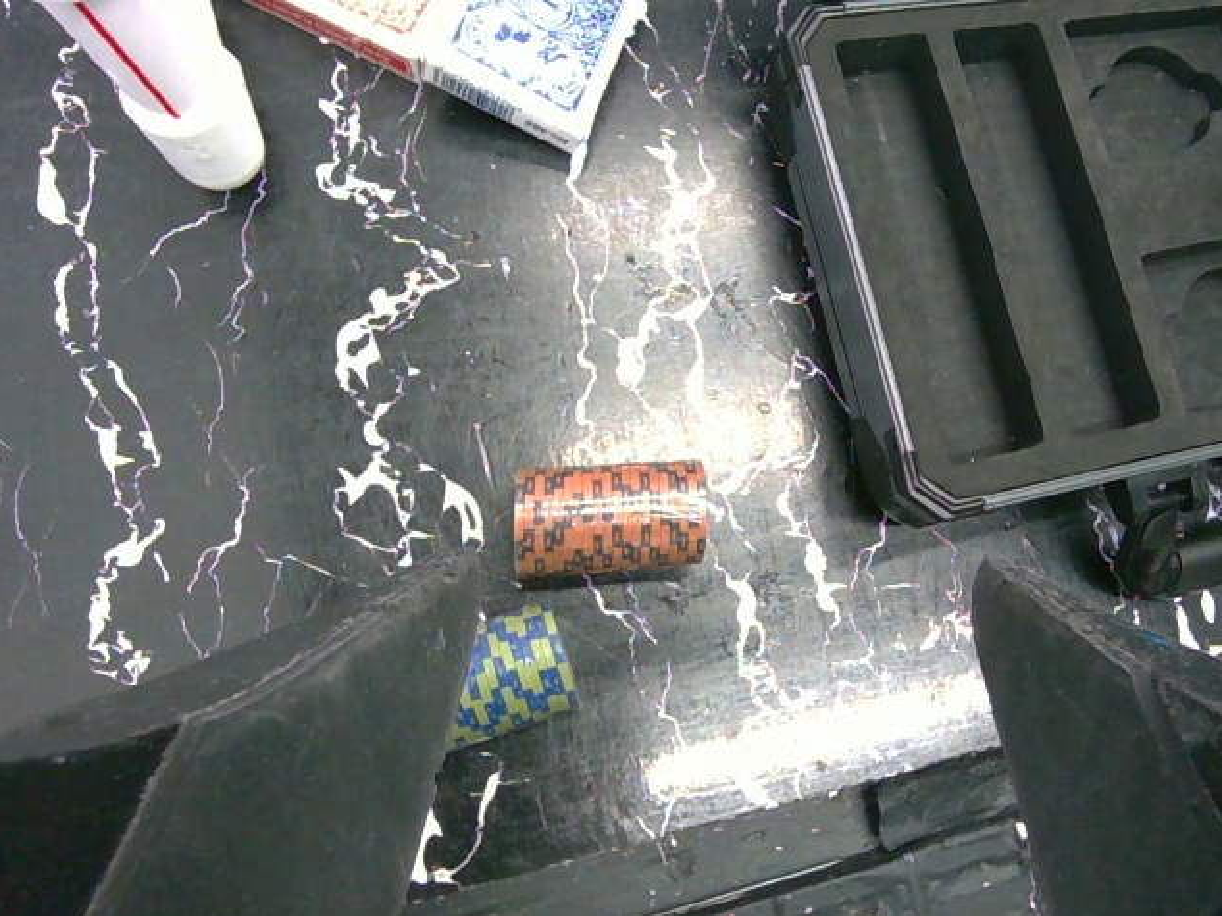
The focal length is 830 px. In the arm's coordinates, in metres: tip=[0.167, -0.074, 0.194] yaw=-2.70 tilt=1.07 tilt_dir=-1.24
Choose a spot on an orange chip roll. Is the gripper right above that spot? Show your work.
Orange chip roll: at (614, 522)
Going straight down, the gripper lands at: (638, 598)
Error right in the image ≈ -0.012 m
Error up in the image ≈ 0.024 m
Image right, in the arm's axes = (cos(yaw), sin(yaw)) = (cos(-2.70), sin(-2.70)) = (-0.904, -0.427)
Image up, in the arm's axes = (-sin(yaw), cos(yaw)) = (0.427, -0.904)
Move = error right × image right + error up × image up = -0.012 × (-0.904, -0.427) + 0.024 × (0.427, -0.904) = (0.021, -0.017) m
Target = tip + move = (0.167, -0.074) + (0.021, -0.017) = (0.188, -0.091) m
Distance to move = √(0.021² + (-0.017)²) = 0.027 m
Lined up (within 0.02 m)? 0.027 ≥ 0.02, so no
